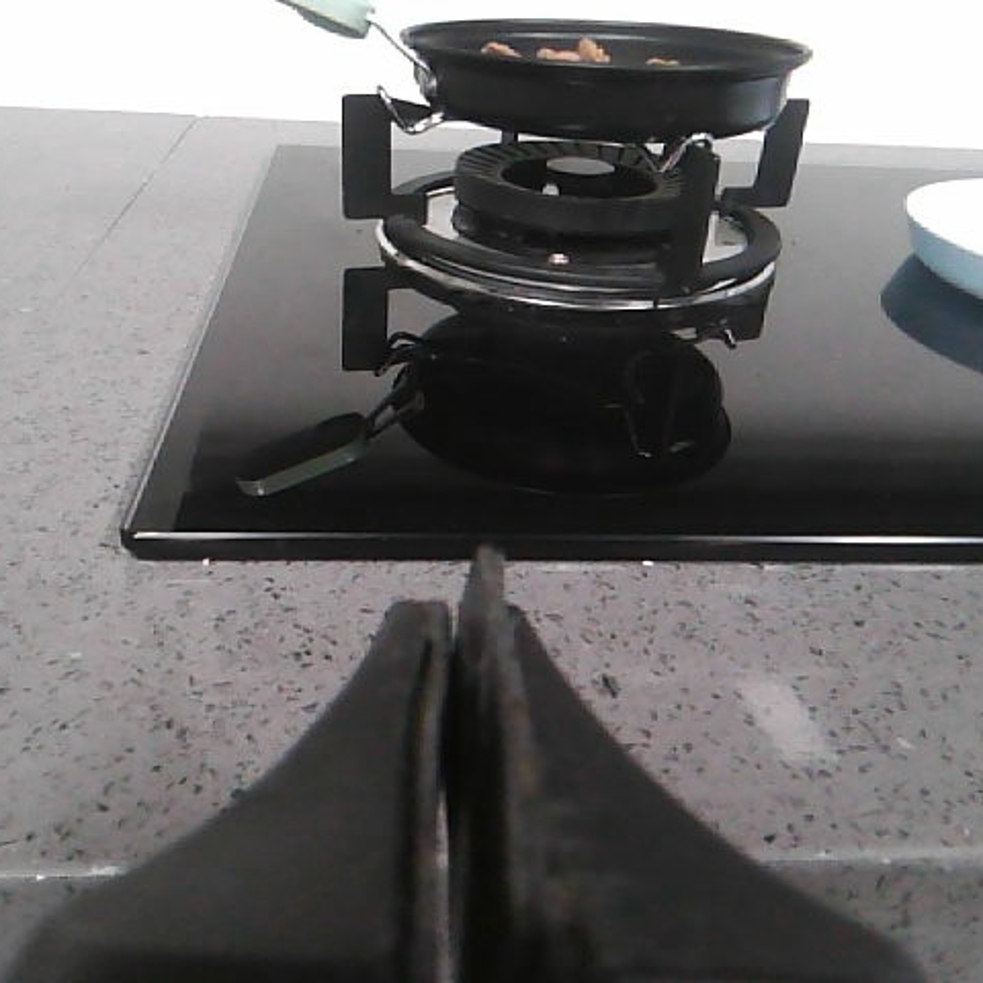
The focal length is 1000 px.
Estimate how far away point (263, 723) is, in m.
0.193
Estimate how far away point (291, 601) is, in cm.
22.7
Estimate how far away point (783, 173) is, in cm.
48.6
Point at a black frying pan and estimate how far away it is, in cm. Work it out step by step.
Pixel: (725, 87)
Edge pixels: (433, 71), (784, 90)
Size in the image = √((784 − 433)² + (90 − 71)²) = 352 px
True size ≈ 13.1 cm
Distance = focal length × true size / size in the image = 1000 × 13.1 / 352 = 37.2 cm
